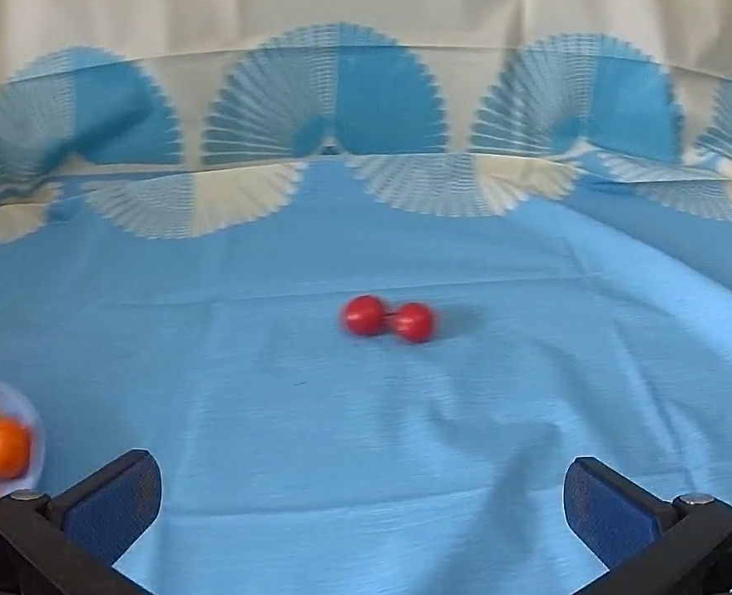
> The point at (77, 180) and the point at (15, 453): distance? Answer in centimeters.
Somewhere around 41.9 centimeters.
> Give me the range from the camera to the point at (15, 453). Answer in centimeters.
It's 34.1 centimeters away.
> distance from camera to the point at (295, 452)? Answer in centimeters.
Somewhere near 37.6 centimeters.
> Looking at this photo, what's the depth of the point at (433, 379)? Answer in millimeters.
I'd say 426 millimeters.
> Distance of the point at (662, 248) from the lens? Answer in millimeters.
I'd say 550 millimeters.
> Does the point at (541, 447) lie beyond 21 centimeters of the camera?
yes
